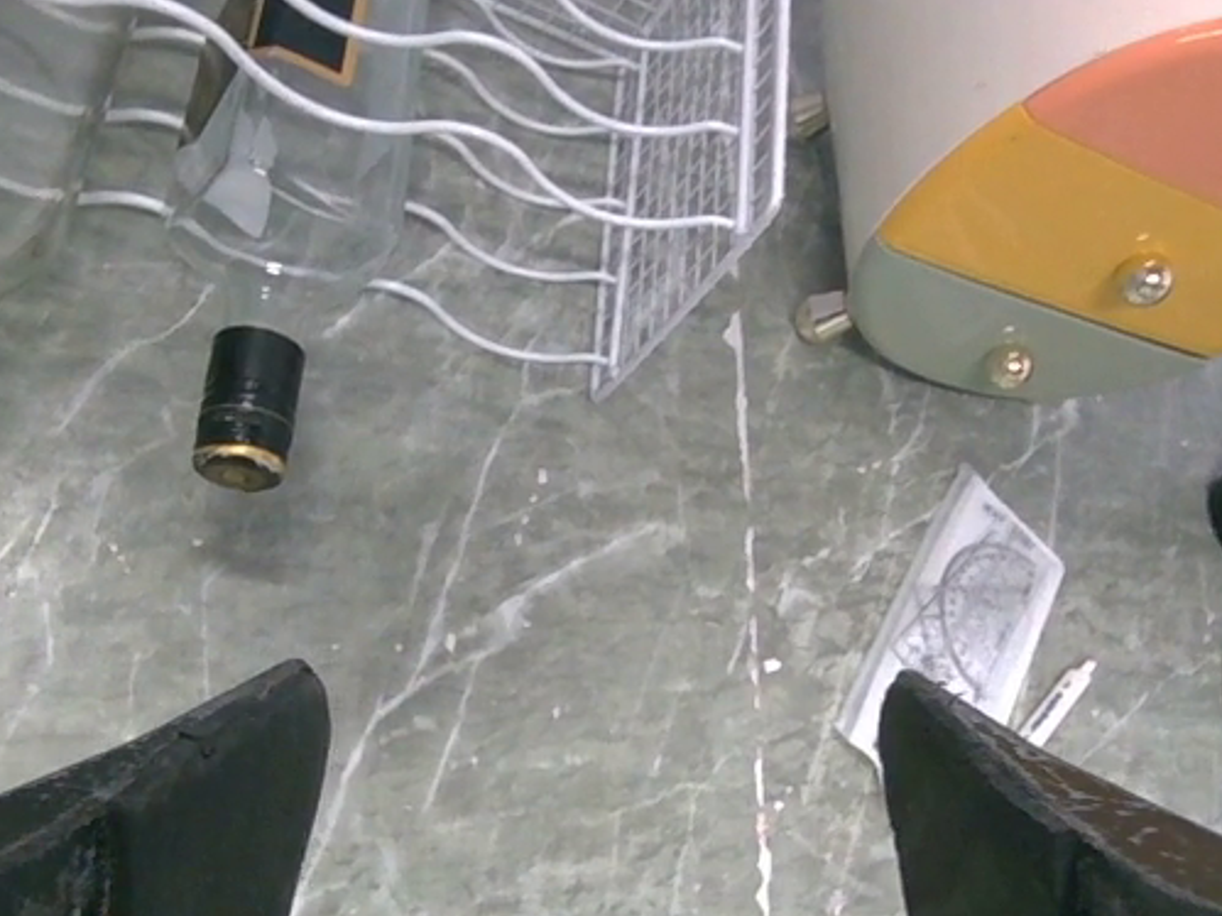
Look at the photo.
Query: After the black cap at (x=260, y=358) and the small white packet at (x=973, y=601) trade places, the small white packet at (x=973, y=601) ends up on which side of where it started in the image, right or left?
Result: Left
Query: Pushed sideways the long way to the frame's border, which border does the small white packet at (x=973, y=601) hit, right or left?
Result: Left
Query: Dragging both straight at the camera, does the black cap at (x=260, y=358) reach it after the small white packet at (x=973, y=601)?
Result: No
